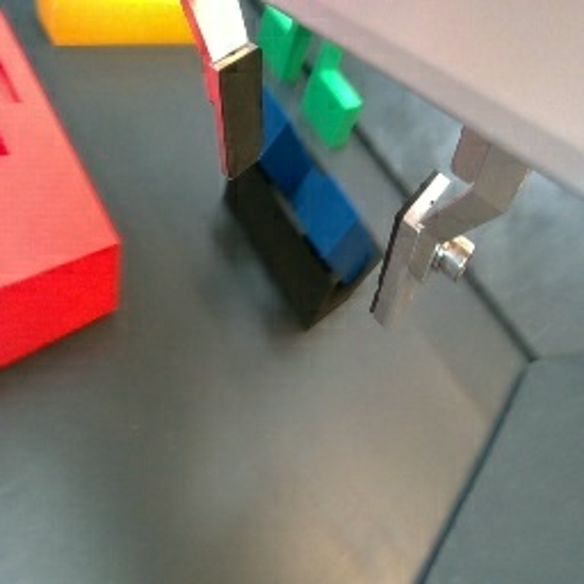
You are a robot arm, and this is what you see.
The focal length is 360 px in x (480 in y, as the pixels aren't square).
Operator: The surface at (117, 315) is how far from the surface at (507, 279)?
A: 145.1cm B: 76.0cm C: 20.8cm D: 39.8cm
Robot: D
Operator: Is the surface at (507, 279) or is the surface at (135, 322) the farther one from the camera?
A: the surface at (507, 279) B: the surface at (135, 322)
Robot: A
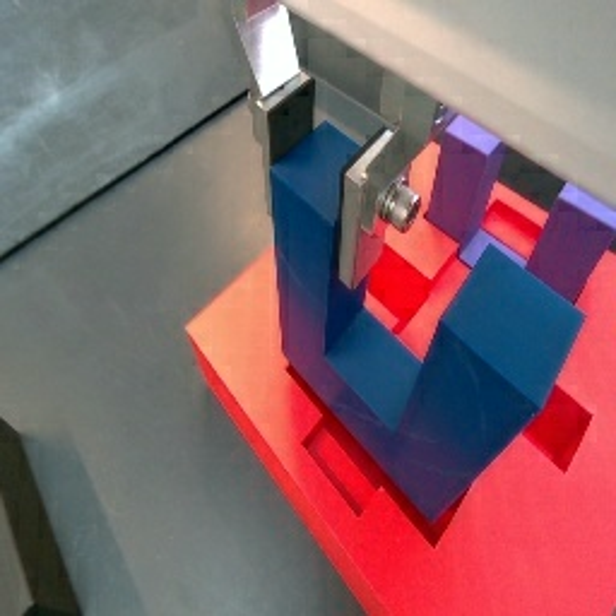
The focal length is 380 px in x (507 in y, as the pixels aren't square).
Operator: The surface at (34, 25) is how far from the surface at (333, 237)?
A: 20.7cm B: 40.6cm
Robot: B
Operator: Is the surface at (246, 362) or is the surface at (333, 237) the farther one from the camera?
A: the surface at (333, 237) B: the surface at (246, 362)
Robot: B
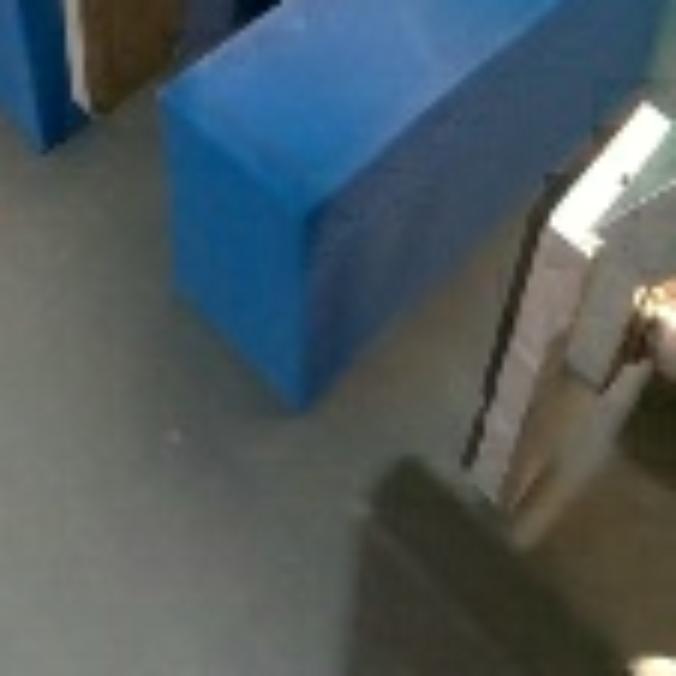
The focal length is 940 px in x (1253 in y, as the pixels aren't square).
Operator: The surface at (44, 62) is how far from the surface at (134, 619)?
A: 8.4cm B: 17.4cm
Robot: A
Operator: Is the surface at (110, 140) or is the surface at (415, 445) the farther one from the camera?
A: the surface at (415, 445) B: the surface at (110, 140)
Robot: B
